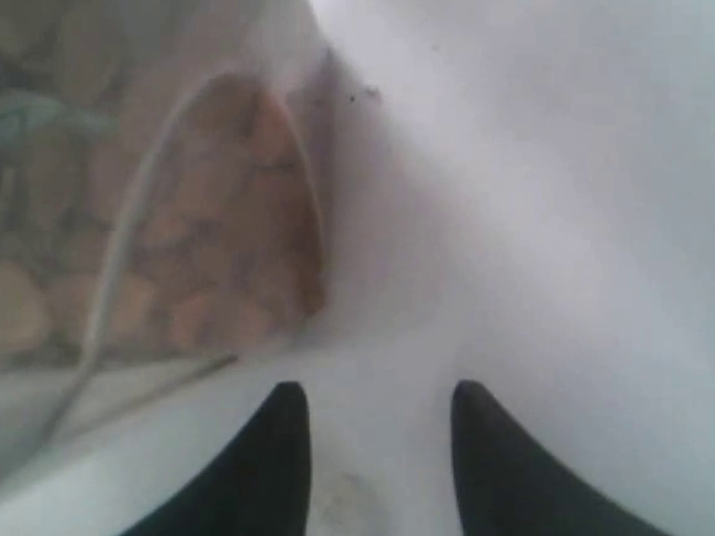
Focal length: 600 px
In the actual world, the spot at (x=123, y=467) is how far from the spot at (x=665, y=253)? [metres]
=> roughly 0.148 m
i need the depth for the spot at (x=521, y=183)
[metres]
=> roughly 0.145 m
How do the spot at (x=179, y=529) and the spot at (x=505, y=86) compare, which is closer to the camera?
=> the spot at (x=179, y=529)
